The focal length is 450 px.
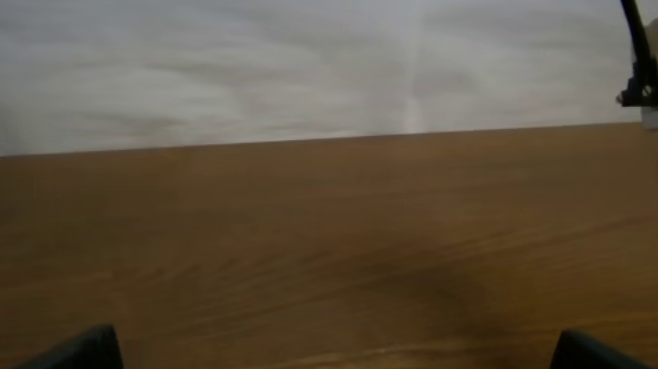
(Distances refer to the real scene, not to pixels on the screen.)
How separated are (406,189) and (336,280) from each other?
18.9cm

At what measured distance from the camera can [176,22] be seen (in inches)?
21.59

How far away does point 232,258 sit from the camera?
41.1cm

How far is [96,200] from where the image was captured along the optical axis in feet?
1.63

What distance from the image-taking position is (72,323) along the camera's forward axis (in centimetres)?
33.6

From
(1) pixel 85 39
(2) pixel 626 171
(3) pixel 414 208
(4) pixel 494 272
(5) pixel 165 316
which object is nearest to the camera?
(5) pixel 165 316

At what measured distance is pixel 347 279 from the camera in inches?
15.35

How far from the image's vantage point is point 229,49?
22.66 inches

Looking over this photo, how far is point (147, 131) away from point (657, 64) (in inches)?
22.00

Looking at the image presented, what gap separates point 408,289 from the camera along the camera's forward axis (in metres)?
0.38

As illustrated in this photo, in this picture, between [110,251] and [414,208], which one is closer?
[110,251]

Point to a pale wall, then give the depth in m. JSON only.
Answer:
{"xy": [245, 38], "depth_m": 0.573}

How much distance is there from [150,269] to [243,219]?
0.11 meters

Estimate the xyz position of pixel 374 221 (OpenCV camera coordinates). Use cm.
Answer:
(4.7, 3.9, 47.3)

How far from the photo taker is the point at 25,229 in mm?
443

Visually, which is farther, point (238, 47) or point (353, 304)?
point (238, 47)

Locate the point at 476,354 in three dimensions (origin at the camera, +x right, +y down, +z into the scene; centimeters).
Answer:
(10.7, 12.3, 32.2)

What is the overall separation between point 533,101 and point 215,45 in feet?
1.58
